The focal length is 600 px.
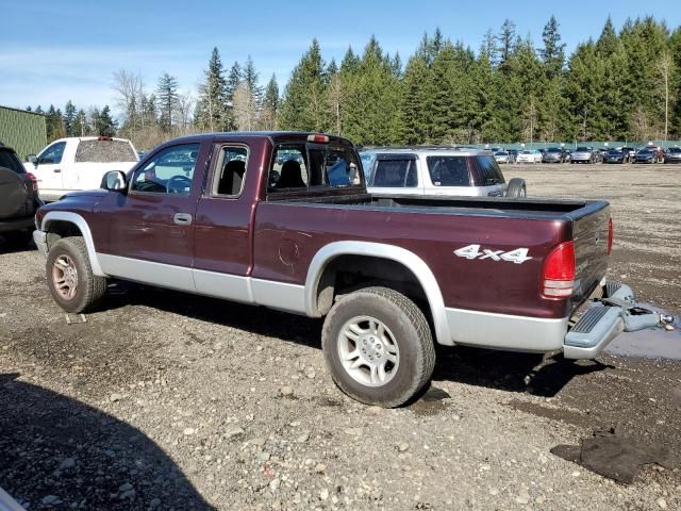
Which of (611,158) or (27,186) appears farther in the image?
(611,158)

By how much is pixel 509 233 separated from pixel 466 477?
57.5 inches

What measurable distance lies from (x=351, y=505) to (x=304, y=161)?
3.34m

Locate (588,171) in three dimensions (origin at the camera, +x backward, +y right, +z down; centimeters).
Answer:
(-4347, 1787, -601)

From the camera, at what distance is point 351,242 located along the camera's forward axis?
433cm

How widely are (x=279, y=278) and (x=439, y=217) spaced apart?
143 cm

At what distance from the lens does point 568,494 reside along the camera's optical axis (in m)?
3.26

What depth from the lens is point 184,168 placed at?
18.4ft

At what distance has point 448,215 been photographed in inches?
156

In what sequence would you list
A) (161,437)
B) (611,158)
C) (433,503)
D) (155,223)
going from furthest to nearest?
(611,158)
(155,223)
(161,437)
(433,503)

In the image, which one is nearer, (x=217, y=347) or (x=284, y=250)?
(x=284, y=250)

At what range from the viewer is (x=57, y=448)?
3.68 m

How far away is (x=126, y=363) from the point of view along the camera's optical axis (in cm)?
514

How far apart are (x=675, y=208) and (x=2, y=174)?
1779 centimetres

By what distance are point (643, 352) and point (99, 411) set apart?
4609mm

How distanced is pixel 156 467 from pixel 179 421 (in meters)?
0.61

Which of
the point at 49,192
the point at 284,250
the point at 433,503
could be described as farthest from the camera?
the point at 49,192

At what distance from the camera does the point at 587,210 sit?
4297mm

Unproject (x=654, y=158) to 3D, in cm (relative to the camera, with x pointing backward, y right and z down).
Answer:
(-5519, 2871, -889)

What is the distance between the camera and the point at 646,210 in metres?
17.8

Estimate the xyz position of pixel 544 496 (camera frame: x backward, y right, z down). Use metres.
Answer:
(-3.24, 1.09, 1.29)

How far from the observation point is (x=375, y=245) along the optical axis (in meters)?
4.24

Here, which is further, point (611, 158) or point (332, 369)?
point (611, 158)
